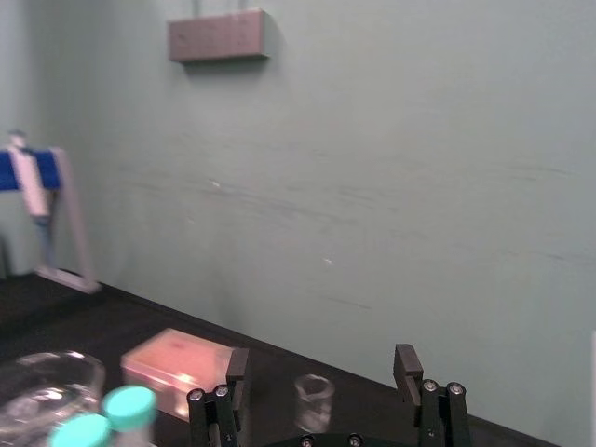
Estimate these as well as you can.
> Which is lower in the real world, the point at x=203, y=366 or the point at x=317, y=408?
The point at x=317, y=408 is lower.
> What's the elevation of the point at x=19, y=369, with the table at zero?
It's 12.3 centimetres up.
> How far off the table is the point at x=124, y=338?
Its height is 0.0 centimetres.
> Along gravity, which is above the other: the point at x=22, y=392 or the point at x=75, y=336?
It's the point at x=22, y=392.
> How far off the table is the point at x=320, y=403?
It's 4.0 centimetres up.
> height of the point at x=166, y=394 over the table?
Its height is 3.3 centimetres.
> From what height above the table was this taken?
The camera is at 33.8 centimetres.
